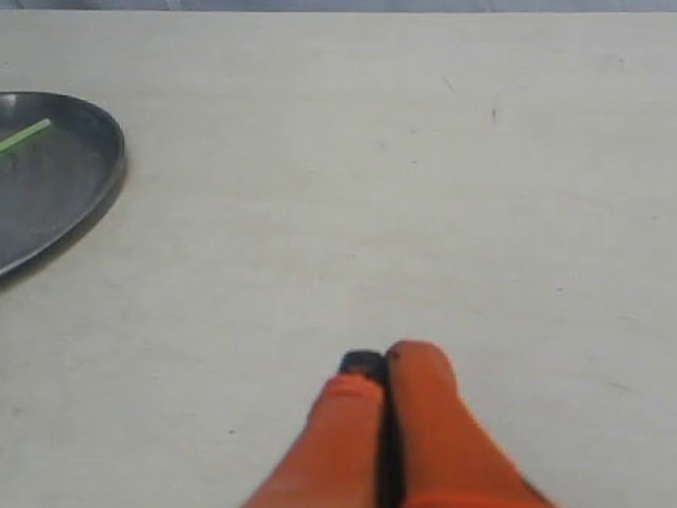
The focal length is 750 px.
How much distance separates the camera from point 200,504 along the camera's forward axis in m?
0.315

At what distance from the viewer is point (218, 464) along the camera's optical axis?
1.077 ft

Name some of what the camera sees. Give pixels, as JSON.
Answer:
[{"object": "plate", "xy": [31, 195]}]

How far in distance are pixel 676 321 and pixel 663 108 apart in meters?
0.213

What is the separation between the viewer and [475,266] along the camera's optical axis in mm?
404

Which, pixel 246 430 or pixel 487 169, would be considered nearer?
pixel 246 430

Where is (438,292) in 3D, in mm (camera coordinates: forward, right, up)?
(392, 52, -20)

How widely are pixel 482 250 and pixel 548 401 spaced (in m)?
0.105

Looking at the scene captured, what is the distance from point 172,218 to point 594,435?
0.903 ft

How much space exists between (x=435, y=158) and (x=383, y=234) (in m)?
0.084

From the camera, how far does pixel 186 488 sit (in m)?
0.321

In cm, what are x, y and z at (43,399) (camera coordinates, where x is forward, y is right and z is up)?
(36.8, -13.6, -6.7)

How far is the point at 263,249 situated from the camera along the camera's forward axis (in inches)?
17.14

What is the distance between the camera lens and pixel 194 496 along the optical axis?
0.318 m

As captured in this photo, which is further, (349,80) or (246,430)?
(349,80)

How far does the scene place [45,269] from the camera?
44.3cm

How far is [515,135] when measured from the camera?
1.648 feet

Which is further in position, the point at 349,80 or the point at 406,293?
the point at 349,80
